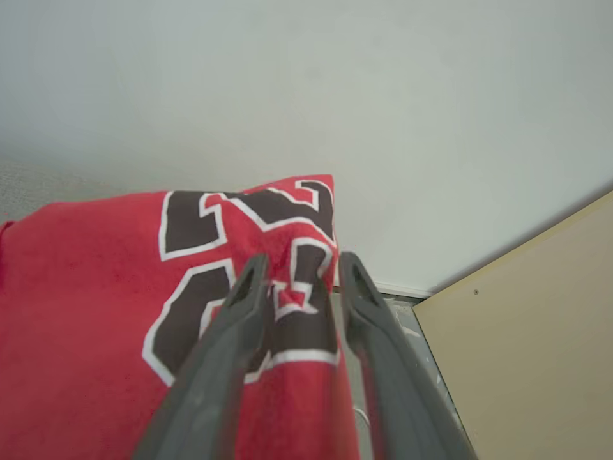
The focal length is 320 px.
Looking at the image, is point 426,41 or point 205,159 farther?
point 205,159

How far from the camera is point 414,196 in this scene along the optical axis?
0.53 m

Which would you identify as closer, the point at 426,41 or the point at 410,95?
the point at 426,41

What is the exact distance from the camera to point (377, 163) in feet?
1.53

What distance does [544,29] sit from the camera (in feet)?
1.16

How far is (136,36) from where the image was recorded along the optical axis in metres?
0.30

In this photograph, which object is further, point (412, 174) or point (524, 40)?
point (412, 174)

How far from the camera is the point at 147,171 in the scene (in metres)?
0.40

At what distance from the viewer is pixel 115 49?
302 mm

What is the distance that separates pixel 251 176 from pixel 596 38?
45.9 centimetres

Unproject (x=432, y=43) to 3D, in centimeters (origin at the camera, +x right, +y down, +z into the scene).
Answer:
(13.9, -20.5, 35.3)

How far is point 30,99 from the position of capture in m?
0.32

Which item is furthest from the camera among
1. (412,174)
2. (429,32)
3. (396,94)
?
(412,174)

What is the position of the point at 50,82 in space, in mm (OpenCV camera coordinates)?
(-247, -143, 310)

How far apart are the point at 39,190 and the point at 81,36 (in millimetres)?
151

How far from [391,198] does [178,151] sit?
32.8cm

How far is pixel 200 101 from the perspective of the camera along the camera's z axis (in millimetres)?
354

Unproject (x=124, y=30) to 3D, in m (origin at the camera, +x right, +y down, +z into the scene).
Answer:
(-0.164, -0.180, 0.293)

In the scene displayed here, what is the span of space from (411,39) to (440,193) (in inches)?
10.39

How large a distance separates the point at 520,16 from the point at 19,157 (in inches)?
22.51

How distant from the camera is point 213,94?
0.35m

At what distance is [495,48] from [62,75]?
0.46 meters

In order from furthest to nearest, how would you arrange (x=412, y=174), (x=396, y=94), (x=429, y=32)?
(x=412, y=174), (x=396, y=94), (x=429, y=32)
